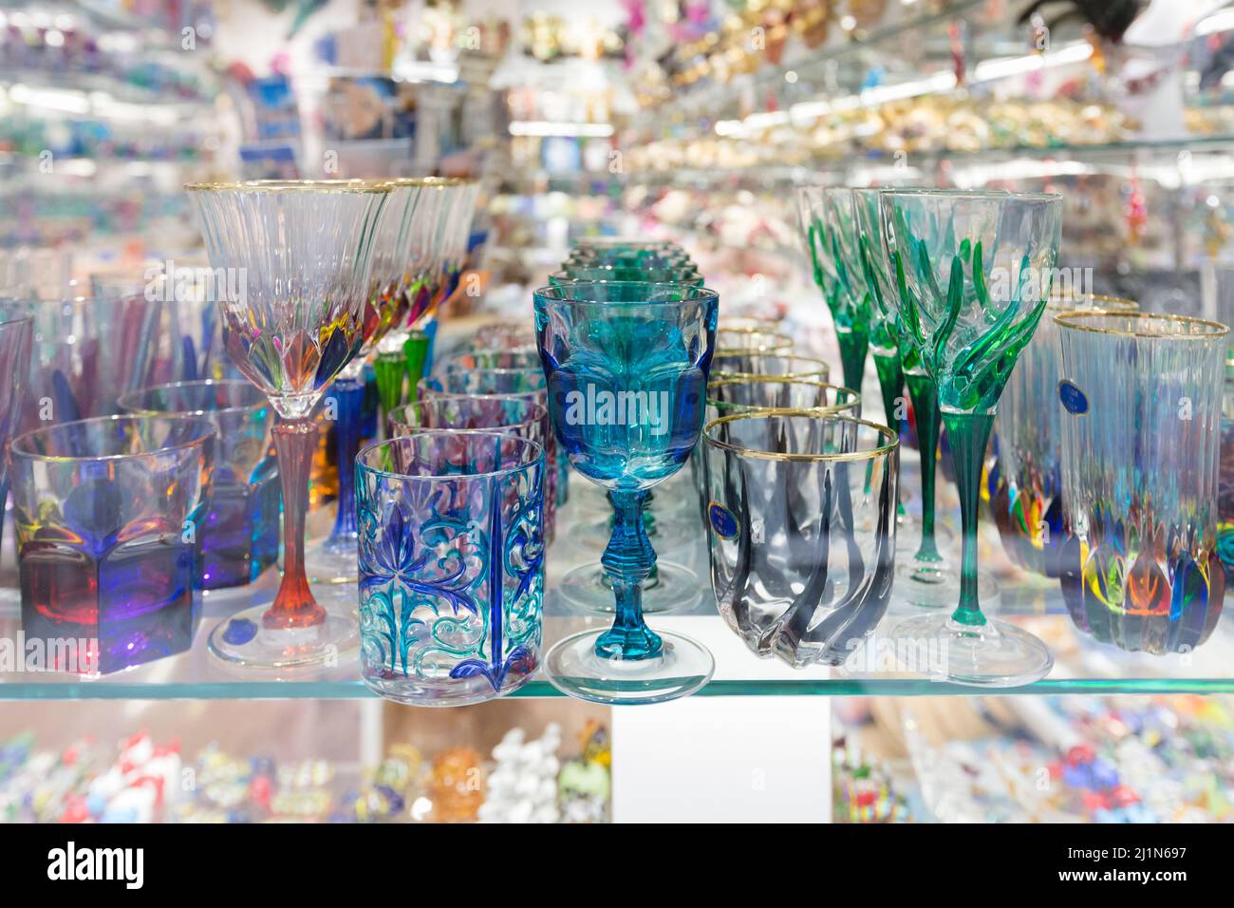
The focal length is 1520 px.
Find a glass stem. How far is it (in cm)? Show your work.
Location: (970, 492)
Endpoints: (967, 413), (967, 625)
Span in the image = 625 - 413 = 212 px
Real span ≈ 9.7 cm
Depth = focal length × real span / span in the image = 1520 × 9.7 / 212 = 69.5 cm
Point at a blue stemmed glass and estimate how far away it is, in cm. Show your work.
Location: (628, 455)
Endpoints: (621, 280), (628, 699)
Span in the image = √((628 - 621)² + (699 - 280)²) = 419 px
Real span ≈ 17.7 cm
Depth = focal length × real span / span in the image = 1520 × 17.7 / 419 = 64.2 cm
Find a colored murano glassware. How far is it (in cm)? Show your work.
Location: (970, 368)
Endpoints: (970, 194), (978, 683)
Span in the image = √((978 - 970)² + (683 - 194)²) = 489 px
Real span ≈ 21.1 cm
Depth = focal length × real span / span in the image = 1520 × 21.1 / 489 = 65.6 cm
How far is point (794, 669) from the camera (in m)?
0.67
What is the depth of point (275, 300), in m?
0.66
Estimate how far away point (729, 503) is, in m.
0.65
